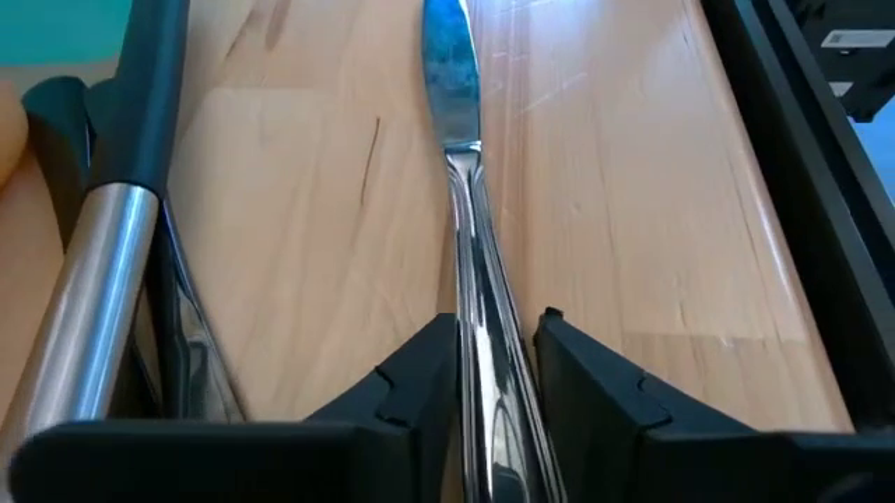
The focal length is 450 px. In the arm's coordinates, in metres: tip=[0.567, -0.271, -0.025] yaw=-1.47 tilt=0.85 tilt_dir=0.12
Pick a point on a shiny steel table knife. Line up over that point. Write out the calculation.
Shiny steel table knife: pixel (469, 239)
Where the gripper would land: (493, 334)
Error right in the picture ≈ -0.005 m
Error up in the picture ≈ 0.022 m
Picture right, in the arm's axes = (cos(yaw), sin(yaw)) = (cos(-1.47), sin(-1.47)) = (0.101, -0.995)
Picture up, in the arm's axes = (-sin(yaw), cos(yaw)) = (0.995, 0.101)
Move = error right * picture right + error up * picture up = -0.005 * (0.101, -0.995) + 0.022 * (0.995, 0.101) = (0.021, 0.007) m
New position = tip + move = (0.567, -0.271) + (0.021, 0.007) = (0.588, -0.264) m
Length of the move = sqrt(0.021^2 + 0.007^2) = 0.022 m
Lined up before the move (within 0.02 m)? 0.022 >= 0.02, so no
